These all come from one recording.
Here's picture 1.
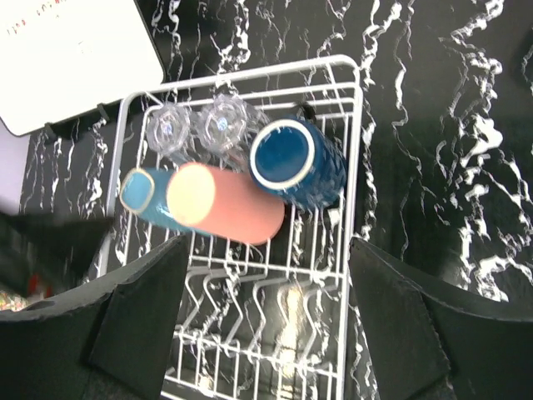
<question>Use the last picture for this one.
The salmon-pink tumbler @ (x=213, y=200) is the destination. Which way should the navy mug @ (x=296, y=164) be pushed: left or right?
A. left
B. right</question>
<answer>A. left</answer>
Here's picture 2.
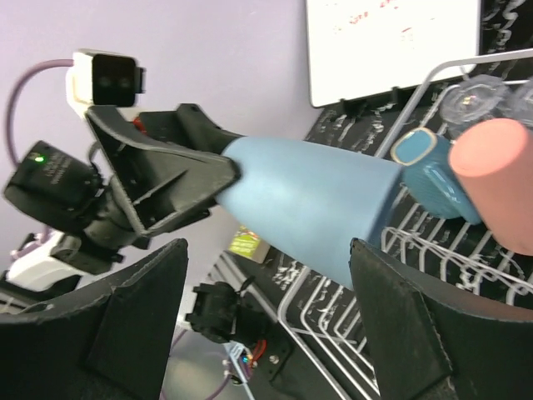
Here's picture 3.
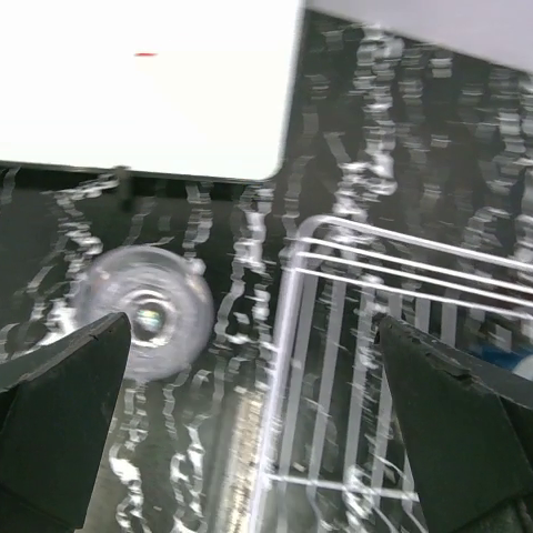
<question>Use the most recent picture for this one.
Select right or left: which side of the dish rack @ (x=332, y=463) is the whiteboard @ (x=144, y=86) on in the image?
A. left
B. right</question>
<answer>A. left</answer>
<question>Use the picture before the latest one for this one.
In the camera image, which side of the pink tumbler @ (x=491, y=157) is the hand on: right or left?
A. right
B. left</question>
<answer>B. left</answer>
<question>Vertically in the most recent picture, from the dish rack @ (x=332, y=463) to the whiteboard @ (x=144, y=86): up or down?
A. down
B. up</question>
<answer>B. up</answer>
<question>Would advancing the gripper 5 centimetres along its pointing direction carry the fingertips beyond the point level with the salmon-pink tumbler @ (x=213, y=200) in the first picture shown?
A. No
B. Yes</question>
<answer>A. No</answer>
